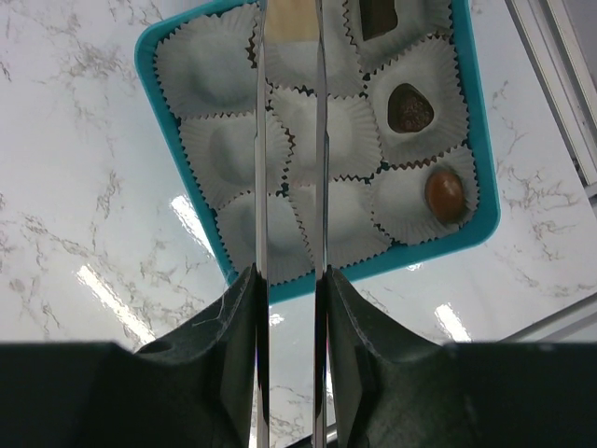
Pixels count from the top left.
From the viewpoint of this photo, the surface at (409, 173) is 27.4 cm away.
The distance from the surface at (275, 186) to the surface at (381, 349) is 18.9 cm.
For the surface at (551, 167) versus the surface at (158, 50), the deeper object is the surface at (551, 167).
Seen from the camera, the surface at (381, 349) lies at a depth of 6.9 cm.
The surface at (275, 186) is at a depth of 24.9 cm.
As for the surface at (343, 340) and the surface at (122, 179), the farther away is the surface at (122, 179).
The straight-line distance between the surface at (122, 179) and the surface at (409, 173) is 22.0 cm.
